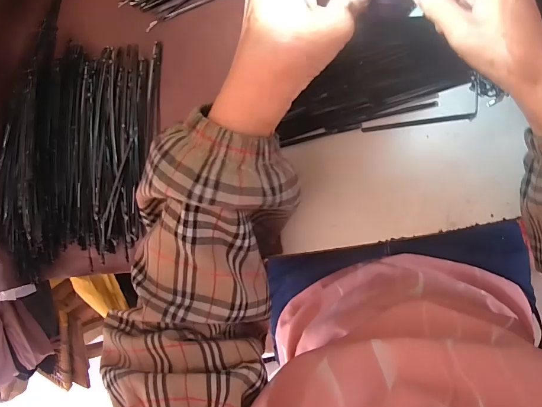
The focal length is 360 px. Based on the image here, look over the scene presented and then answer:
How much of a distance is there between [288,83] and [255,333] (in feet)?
0.739

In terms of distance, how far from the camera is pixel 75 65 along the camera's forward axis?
1.216 ft

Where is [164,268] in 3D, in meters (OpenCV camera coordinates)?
(-0.076, 0.044, 0.243)

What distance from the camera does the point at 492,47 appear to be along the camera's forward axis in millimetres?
169

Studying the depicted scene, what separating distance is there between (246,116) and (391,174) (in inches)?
6.14

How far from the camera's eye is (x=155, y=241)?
241 mm

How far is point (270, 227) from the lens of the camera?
0.965 feet

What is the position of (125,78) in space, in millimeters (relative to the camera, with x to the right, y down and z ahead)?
(-169, -132, 366)

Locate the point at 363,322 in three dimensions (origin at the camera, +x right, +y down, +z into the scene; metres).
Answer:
(0.082, 0.113, 0.321)

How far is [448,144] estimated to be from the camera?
0.281m

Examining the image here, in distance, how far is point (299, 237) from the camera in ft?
1.068

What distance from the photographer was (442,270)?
1.209ft

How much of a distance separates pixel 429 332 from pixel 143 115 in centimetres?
34.4

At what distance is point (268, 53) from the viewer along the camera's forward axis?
0.607 ft

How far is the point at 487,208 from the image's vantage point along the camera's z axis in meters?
0.273
